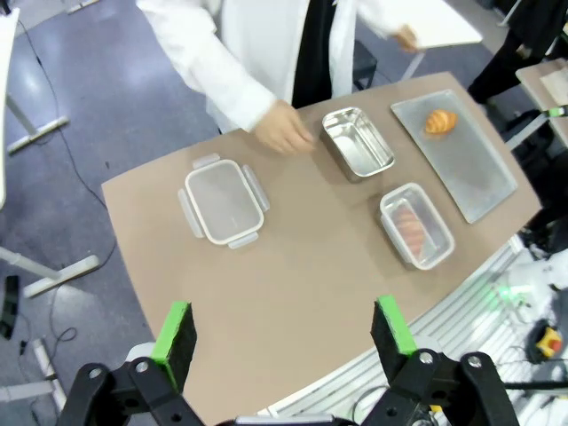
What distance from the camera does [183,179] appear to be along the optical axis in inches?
27.69

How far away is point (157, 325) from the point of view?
58.8cm

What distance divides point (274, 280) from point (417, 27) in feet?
3.821

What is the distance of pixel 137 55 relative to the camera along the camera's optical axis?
1.930 metres

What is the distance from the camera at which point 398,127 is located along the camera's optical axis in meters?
0.855

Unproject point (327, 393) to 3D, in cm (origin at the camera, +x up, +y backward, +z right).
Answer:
(-42.6, -69.7, 10.5)

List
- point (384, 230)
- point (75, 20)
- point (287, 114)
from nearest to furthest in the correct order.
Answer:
point (287, 114)
point (384, 230)
point (75, 20)

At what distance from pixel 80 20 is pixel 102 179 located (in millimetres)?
1758

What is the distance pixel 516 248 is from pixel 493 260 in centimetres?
14.6

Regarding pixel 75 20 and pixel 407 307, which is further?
pixel 75 20

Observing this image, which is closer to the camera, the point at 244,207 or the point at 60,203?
the point at 244,207

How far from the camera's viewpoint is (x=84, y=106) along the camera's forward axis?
1723 mm

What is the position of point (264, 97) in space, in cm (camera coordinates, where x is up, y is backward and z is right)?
(23.1, -58.7, -3.6)

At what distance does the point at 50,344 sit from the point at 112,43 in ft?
6.868

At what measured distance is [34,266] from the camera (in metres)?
1.093

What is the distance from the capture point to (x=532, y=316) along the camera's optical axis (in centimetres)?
79.7

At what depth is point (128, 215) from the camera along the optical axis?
0.657 meters

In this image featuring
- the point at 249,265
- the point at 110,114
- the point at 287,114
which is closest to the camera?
the point at 287,114

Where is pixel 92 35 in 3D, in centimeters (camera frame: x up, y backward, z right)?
(146.0, -196.4, -153.4)

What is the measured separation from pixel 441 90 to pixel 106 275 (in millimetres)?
1642

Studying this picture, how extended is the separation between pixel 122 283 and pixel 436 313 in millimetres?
1343

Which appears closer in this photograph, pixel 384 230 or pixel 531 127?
pixel 384 230

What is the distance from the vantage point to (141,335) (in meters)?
1.326
